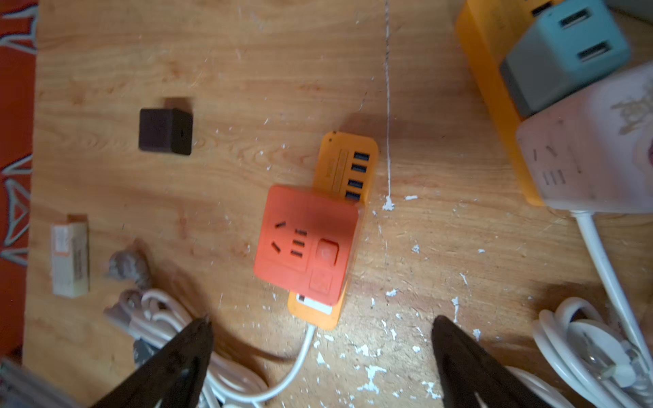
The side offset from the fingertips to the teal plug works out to 5 in to the right.
